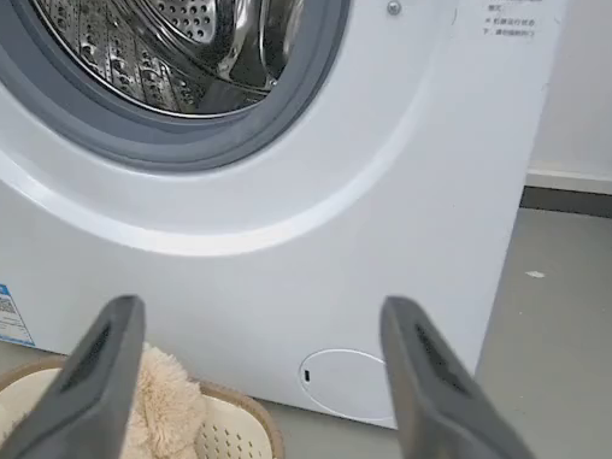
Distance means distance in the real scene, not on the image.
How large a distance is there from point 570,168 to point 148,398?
745mm

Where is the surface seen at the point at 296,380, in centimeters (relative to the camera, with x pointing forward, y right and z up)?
(62.5, -1.0, -16.0)

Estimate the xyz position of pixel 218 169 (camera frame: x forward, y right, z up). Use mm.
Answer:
(520, -77, 53)

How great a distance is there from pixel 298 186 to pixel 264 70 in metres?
0.409

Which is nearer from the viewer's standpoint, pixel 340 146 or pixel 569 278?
pixel 340 146

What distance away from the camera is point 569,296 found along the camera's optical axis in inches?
33.32

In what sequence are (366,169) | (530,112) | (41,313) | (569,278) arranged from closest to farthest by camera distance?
(530,112), (366,169), (41,313), (569,278)

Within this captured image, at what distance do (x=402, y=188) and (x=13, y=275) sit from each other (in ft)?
1.508

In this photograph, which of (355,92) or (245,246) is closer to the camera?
(355,92)

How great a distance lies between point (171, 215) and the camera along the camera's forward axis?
21.89 inches

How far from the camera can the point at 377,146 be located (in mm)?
464

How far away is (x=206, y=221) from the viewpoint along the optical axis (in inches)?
21.59

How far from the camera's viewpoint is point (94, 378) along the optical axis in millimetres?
86

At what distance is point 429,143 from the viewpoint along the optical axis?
432 millimetres

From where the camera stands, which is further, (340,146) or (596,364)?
(596,364)

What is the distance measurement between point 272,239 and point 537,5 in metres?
0.266

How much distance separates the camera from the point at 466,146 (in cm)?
42.7

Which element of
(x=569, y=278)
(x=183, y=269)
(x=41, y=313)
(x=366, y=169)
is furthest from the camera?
(x=569, y=278)

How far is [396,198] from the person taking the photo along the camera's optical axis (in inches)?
18.27

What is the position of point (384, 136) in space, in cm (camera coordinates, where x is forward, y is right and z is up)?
(45.8, 5.8, 6.9)

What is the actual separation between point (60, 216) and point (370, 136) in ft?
1.047

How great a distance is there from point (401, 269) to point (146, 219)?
247 millimetres

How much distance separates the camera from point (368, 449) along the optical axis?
0.647 metres
